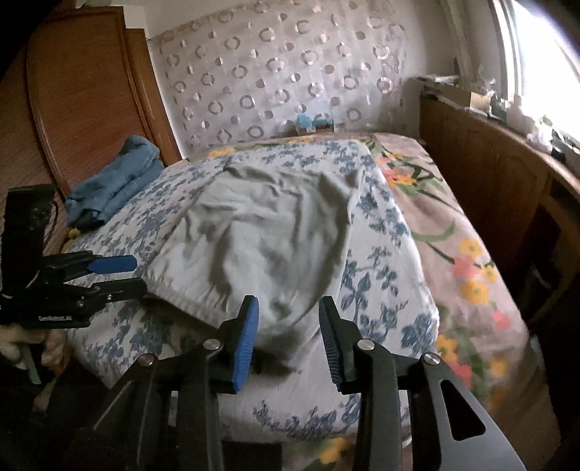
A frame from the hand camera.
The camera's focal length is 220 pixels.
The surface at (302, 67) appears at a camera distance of 165.3 cm.
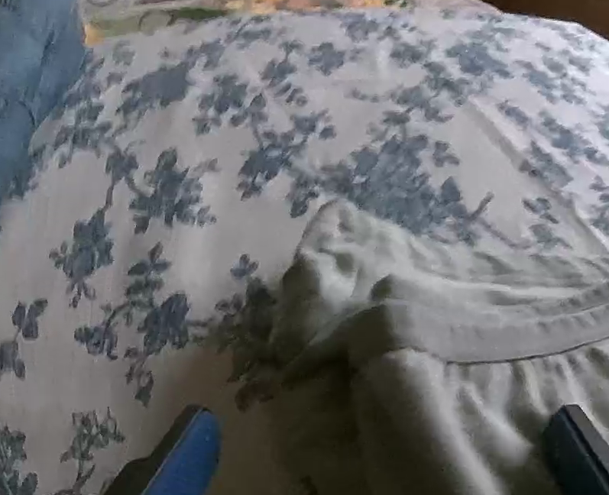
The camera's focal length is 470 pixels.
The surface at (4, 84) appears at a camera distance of 17.7 cm.
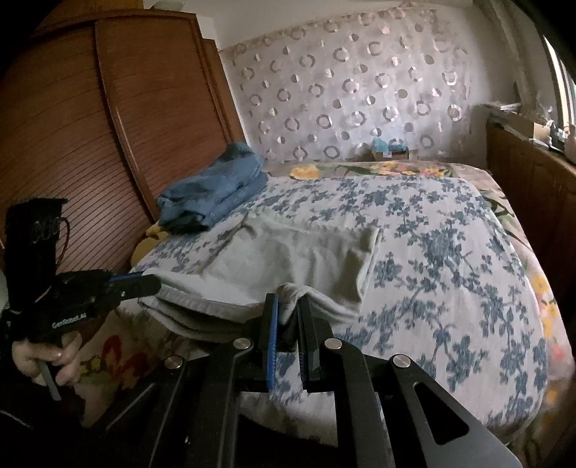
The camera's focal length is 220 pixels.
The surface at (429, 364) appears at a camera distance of 16.1 cm.
